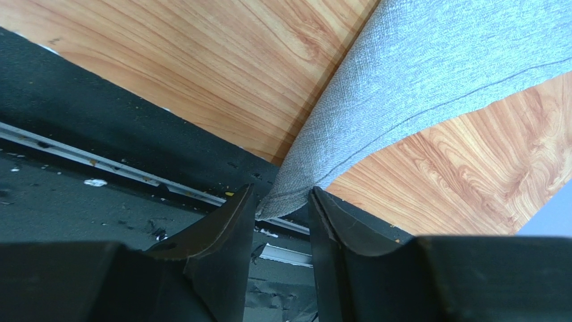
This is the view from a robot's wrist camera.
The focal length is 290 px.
Is the tool tip left of the plain grey fabric napkin located at (445, 54)? Write 1 for yes and 0 for no. -> 1
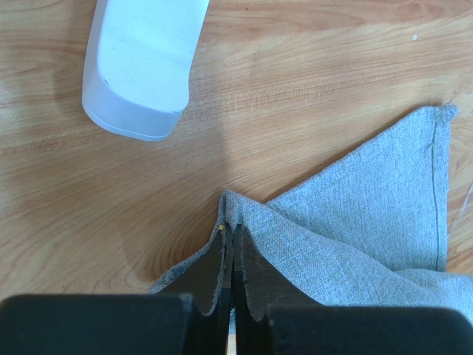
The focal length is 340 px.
Is the tool tip left of the cloth located at (350, 235)? Write 1 for yes and 0 for no. -> 1
